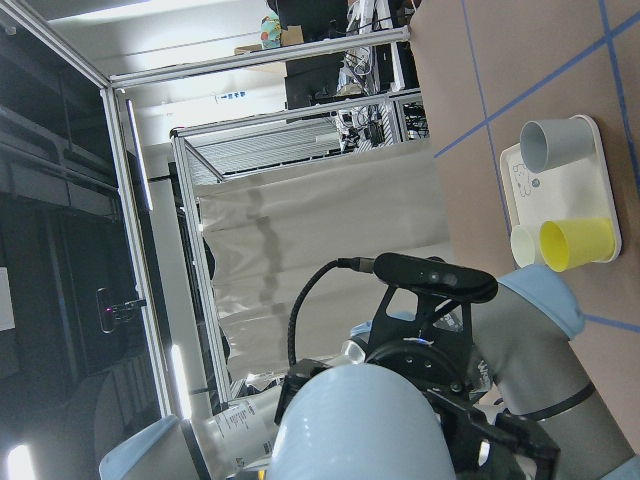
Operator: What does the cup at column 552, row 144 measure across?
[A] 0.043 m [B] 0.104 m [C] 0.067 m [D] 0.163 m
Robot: C
